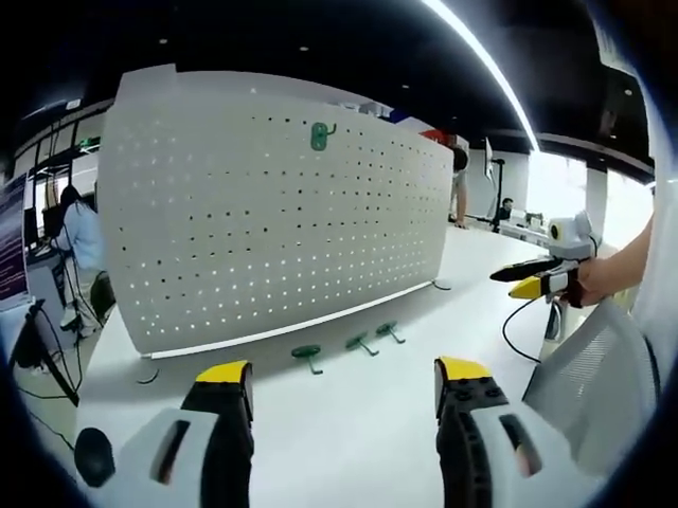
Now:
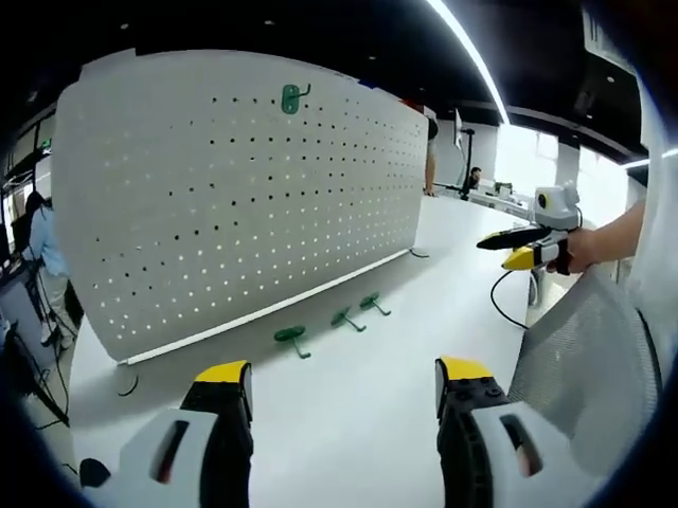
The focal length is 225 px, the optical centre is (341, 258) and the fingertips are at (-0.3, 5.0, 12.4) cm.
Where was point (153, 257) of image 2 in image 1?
[188, 269]
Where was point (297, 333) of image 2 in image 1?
[312, 352]
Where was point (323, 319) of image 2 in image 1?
[340, 341]
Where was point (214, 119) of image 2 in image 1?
[249, 151]
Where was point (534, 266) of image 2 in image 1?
[542, 295]
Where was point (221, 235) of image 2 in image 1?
[252, 257]
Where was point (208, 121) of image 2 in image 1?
[243, 152]
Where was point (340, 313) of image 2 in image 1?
[356, 338]
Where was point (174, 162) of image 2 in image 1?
[212, 187]
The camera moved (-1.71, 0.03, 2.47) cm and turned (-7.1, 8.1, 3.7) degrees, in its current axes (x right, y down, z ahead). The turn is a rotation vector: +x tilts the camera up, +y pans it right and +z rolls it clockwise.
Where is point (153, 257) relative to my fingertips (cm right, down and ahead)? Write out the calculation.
In image 1: (188, 269)
Lens distortion: too large to triangulate
Depth: about 18.9 cm
Right of the camera: about -21.6 cm
Down from the camera: about -0.1 cm
From the fingertips = (right, down, depth) - fingertips = (-21.6, -0.1, 18.9) - (-0.3, 5.0, 12.4) = (-21.3, -5.1, 6.5) cm
Is that point where the fingertips would close? no
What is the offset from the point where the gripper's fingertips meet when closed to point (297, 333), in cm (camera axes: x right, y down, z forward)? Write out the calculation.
In image 1: (312, 352)
Lens distortion: too large to triangulate
Depth: about 29.3 cm
Right of the camera: about -6.1 cm
Down from the camera: about 10.4 cm
From the fingertips = (right, down, depth) - fingertips = (-6.1, 10.4, 29.3) - (-0.3, 5.0, 12.4) = (-5.8, 5.4, 16.9) cm
Is that point where the fingertips would close? no
